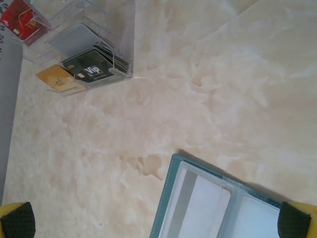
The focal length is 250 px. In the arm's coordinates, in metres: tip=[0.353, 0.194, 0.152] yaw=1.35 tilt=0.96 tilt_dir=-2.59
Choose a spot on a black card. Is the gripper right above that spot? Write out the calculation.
Black card: pixel (92, 69)
Where the gripper would land: (286, 188)
Offset right in the image ≈ -0.223 m
Offset up in the image ≈ 0.148 m
Image right, in the arm's axes = (cos(yaw), sin(yaw)) = (cos(1.35), sin(1.35)) = (0.219, 0.976)
Image up, in the arm's axes = (-sin(yaw), cos(yaw)) = (-0.976, 0.219)
Move = offset right × image right + offset up × image up = -0.223 × (0.219, 0.976) + 0.148 × (-0.976, 0.219) = (-0.193, -0.185) m
Goal = tip + move = (0.353, 0.194) + (-0.193, -0.185) = (0.160, 0.009) m
Distance to move = √((-0.193)² + (-0.185)²) = 0.267 m
Lined up (within 0.02 m)? 0.267 ≥ 0.02, so no
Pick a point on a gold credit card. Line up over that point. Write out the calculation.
Gold credit card: pixel (55, 78)
Where the gripper would land: (286, 188)
Offset right in the image ≈ -0.320 m
Offset up in the image ≈ 0.158 m
Image right, in the arm's axes = (cos(yaw), sin(yaw)) = (cos(1.35), sin(1.35)) = (0.219, 0.976)
Image up, in the arm's axes = (-sin(yaw), cos(yaw)) = (-0.976, 0.219)
Move = offset right × image right + offset up × image up = -0.320 × (0.219, 0.976) + 0.158 × (-0.976, 0.219) = (-0.224, -0.278) m
Goal = tip + move = (0.353, 0.194) + (-0.224, -0.278) = (0.129, -0.084) m
Distance to move = √((-0.224)² + (-0.278)²) = 0.357 m
Lined up before the move (within 0.02 m)? 0.357 ≥ 0.02, so no
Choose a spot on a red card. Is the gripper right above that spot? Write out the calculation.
Red card: pixel (26, 20)
Where the gripper would land: (286, 188)
Offset right in the image ≈ -0.300 m
Offset up in the image ≈ 0.225 m
Image right, in the arm's axes = (cos(yaw), sin(yaw)) = (cos(1.35), sin(1.35)) = (0.219, 0.976)
Image up, in the arm's axes = (-sin(yaw), cos(yaw)) = (-0.976, 0.219)
Move = offset right × image right + offset up × image up = -0.300 × (0.219, 0.976) + 0.225 × (-0.976, 0.219) = (-0.285, -0.244) m
Goal = tip + move = (0.353, 0.194) + (-0.285, -0.244) = (0.068, -0.050) m
Distance to move = √((-0.285)² + (-0.244)²) = 0.375 m
Lined up (within 0.02 m)? 0.375 ≥ 0.02, so no
